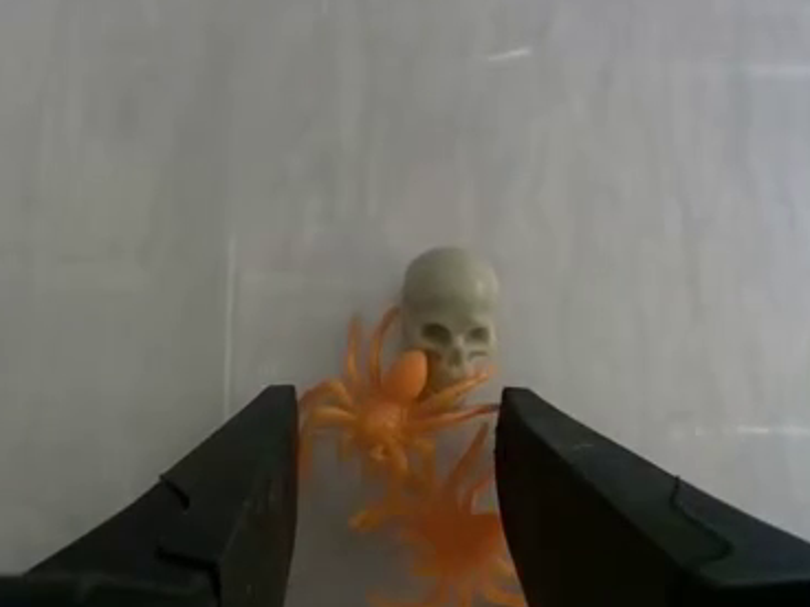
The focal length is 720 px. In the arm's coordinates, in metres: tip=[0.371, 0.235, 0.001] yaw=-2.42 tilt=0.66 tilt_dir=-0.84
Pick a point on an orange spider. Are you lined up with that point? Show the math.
Orange spider: pixel (388, 405)
Going straight down, the gripper lands at: (409, 433)
Offset right in the picture: about -0.003 m
Offset up in the picture: about 0.004 m
Picture right, in the arm's axes = (cos(yaw), sin(yaw)) = (cos(-2.42), sin(-2.42)) = (-0.751, -0.661)
Picture up, in the arm's axes = (-sin(yaw), cos(yaw)) = (0.661, -0.751)
Move = offset right * picture right + offset up * picture up = -0.003 * (-0.751, -0.661) + 0.004 * (0.661, -0.751) = (0.005, -0.001) m
Goal = tip + move = (0.371, 0.235) + (0.005, -0.001) = (0.376, 0.234) m
Length of the move = sqrt(0.005^2 + (-0.001)^2) = 0.005 m
Lined up (within 0.02 m)? 0.005 < 0.02, so yes
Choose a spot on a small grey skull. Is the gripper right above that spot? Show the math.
Small grey skull: pixel (450, 308)
Going straight down, the gripper lands at: (409, 433)
Offset right in the picture: about 0.007 m
Offset up in the picture: about 0.020 m
Picture right, in the arm's axes = (cos(yaw), sin(yaw)) = (cos(-2.42), sin(-2.42)) = (-0.751, -0.661)
Picture up, in the arm's axes = (-sin(yaw), cos(yaw)) = (0.661, -0.751)
Move = offset right * picture right + offset up * picture up = 0.007 * (-0.751, -0.661) + 0.020 * (0.661, -0.751) = (0.008, -0.020) m
Goal = tip + move = (0.371, 0.235) + (0.008, -0.020) = (0.379, 0.215) m
Length of the move = sqrt(0.008^2 + (-0.020)^2) = 0.022 m
Lined up (within 0.02 m)? 0.022 >= 0.02, so no
